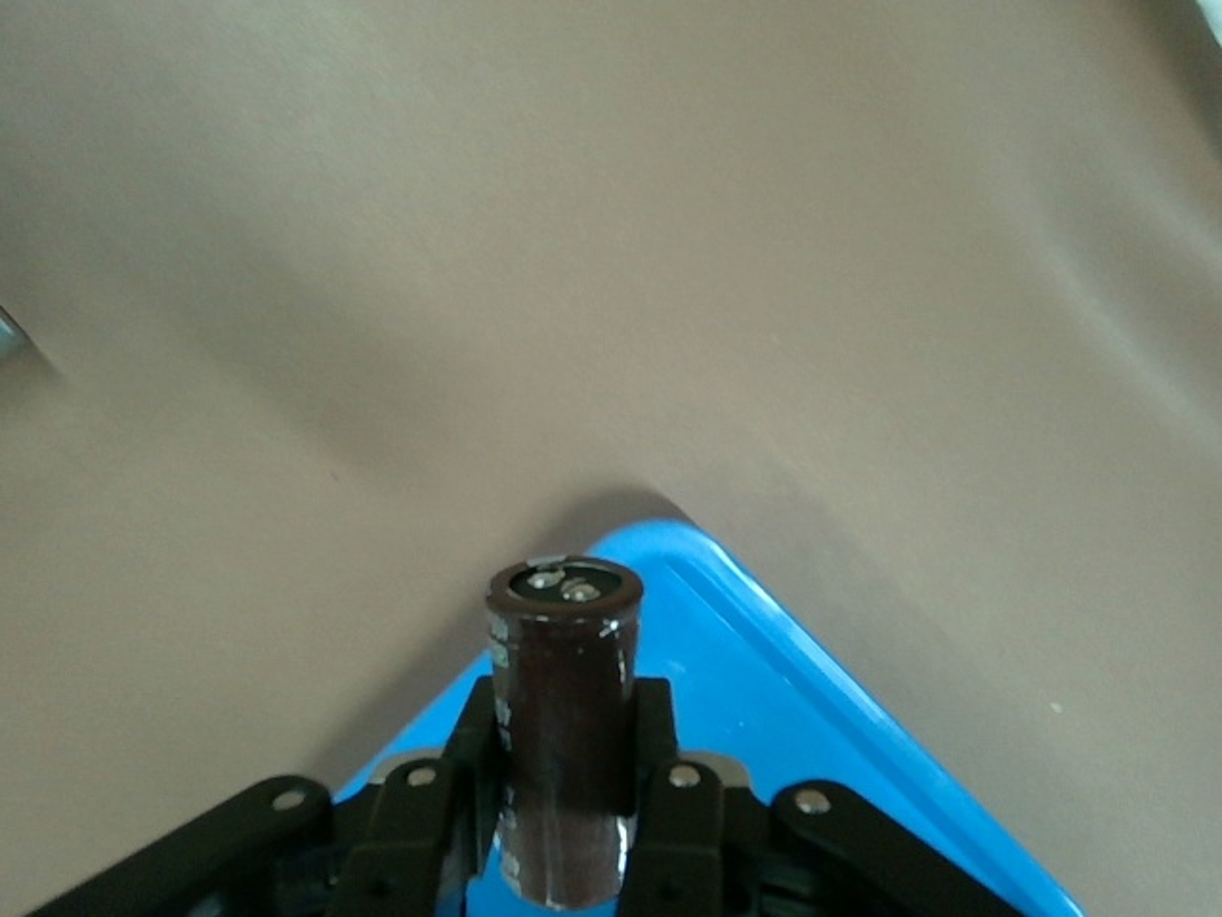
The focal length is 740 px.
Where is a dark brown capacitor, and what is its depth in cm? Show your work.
Pixel: (564, 669)
Edge pixels: (499, 733), (634, 733)
Size in pixels = 634 - 499 = 135 px
True size ~ 2.6 cm
Depth = focal length * true size / size in pixels = 740 * 2.6 / 135 = 14.3 cm
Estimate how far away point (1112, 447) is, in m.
0.34
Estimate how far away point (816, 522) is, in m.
0.33
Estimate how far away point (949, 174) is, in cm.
31.0
